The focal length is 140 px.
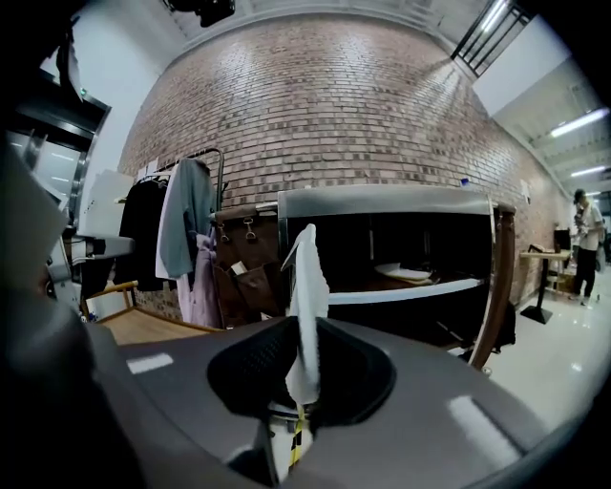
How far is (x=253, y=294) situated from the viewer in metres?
0.39

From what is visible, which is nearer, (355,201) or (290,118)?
(355,201)

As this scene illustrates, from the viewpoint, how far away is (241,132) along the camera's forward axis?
87.5 centimetres

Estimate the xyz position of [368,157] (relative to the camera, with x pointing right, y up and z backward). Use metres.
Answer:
(0.403, 0.567, -0.817)

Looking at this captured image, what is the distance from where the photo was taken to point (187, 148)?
914 millimetres

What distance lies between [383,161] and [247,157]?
3.011ft

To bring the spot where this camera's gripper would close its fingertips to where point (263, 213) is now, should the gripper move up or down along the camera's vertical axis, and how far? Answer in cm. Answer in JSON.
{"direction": "up", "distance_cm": 14.5}

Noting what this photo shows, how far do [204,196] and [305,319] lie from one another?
0.91 meters

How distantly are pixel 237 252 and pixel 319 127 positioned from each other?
97.2 cm

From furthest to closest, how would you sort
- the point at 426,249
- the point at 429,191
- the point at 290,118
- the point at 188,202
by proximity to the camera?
1. the point at 290,118
2. the point at 426,249
3. the point at 188,202
4. the point at 429,191

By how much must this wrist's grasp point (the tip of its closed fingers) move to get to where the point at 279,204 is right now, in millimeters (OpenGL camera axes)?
(-70, 160, -276)

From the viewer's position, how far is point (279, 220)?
0.38 m

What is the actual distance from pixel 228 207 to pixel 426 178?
138.4 cm

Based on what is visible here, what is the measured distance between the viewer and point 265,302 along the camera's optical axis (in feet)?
1.31

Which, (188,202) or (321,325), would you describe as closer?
(321,325)

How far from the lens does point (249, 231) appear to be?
41.9 centimetres

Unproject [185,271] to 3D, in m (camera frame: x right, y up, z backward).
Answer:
(-0.449, -0.103, -0.436)

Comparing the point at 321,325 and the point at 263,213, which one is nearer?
the point at 321,325

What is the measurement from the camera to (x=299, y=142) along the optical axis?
2.777 feet

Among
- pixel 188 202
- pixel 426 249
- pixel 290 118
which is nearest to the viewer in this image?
pixel 188 202

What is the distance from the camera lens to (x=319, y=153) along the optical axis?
83.9 centimetres

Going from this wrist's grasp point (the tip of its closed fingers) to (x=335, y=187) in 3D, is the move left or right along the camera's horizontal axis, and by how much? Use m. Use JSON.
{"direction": "right", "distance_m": 0.081}

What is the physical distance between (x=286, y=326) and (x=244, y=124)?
1.33 meters

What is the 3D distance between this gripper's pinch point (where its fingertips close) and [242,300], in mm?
382

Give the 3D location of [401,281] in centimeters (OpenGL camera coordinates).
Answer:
(34.6, -13.8, -46.7)

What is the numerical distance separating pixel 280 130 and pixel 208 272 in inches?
39.51

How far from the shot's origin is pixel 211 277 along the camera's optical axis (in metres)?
0.57
